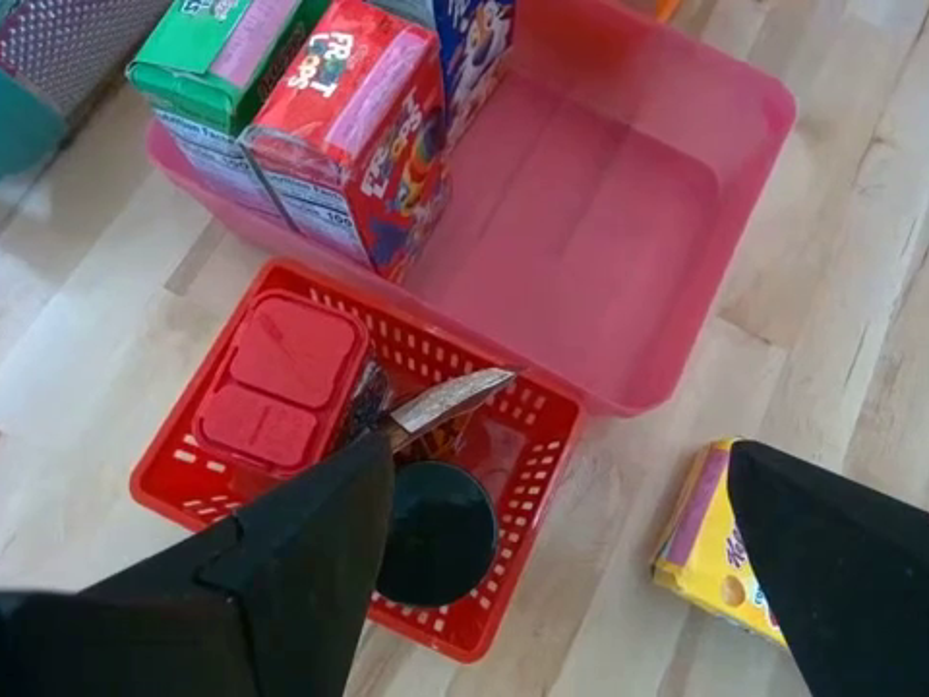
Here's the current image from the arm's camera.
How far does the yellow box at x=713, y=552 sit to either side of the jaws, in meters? right 0.077 meters
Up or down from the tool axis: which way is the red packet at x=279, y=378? down
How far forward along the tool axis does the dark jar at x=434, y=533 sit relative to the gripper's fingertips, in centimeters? about 6.2 centimeters
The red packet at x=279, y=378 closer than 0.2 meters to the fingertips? yes
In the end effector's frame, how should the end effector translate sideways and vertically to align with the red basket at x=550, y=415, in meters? right 0.009 meters and down 0.064 meters
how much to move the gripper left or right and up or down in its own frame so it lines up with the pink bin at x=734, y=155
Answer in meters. right 0.114 meters and up 0.041 meters
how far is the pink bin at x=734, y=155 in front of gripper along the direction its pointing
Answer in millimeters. about 264 millimeters
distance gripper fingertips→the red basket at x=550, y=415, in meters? about 0.168 meters
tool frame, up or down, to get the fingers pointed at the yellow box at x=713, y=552 down
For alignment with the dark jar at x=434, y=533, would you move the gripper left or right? left
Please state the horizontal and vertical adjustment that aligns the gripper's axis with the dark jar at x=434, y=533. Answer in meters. left 0.032 meters and down 0.059 meters
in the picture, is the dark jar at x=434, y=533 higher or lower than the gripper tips lower
